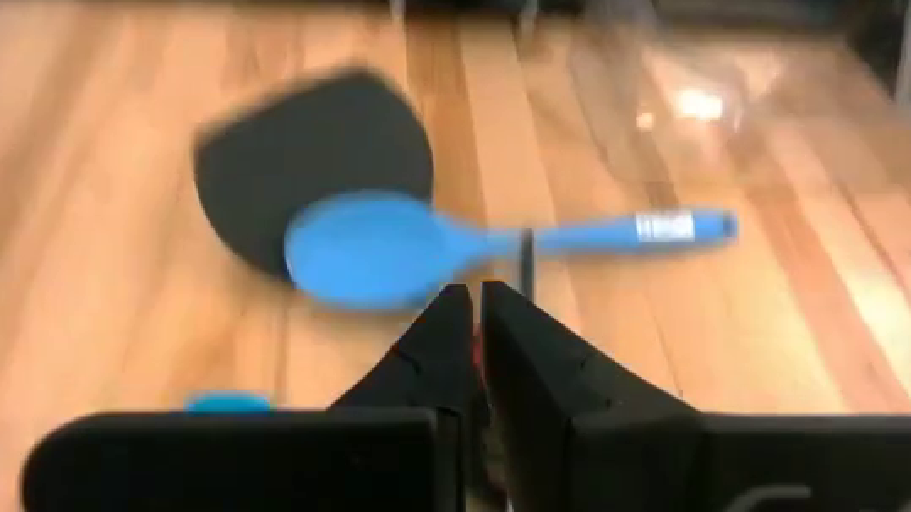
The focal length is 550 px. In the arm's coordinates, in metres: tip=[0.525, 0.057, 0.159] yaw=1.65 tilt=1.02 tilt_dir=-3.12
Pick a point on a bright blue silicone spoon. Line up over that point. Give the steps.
Bright blue silicone spoon: at (376, 249)
Going straight down, the gripper lands at: (421, 492)
Offset right in the image ≈ -0.027 m
Offset up in the image ≈ 0.107 m
Image right, in the arm's axes = (cos(yaw), sin(yaw)) = (cos(1.65), sin(1.65)) = (-0.079, 0.997)
Image up, in the arm's axes = (-sin(yaw), cos(yaw)) = (-0.997, -0.079)
Move = offset right * image right + offset up * image up = -0.027 * (-0.079, 0.997) + 0.107 * (-0.997, -0.079) = (-0.105, -0.035) m
Target = tip + move = (0.525, 0.057) + (-0.105, -0.035) = (0.420, 0.022) m
Length of the move = sqrt((-0.105)^2 + (-0.035)^2) = 0.111 m
Already lined up (within 0.02 m)? 0.111 >= 0.02, so no
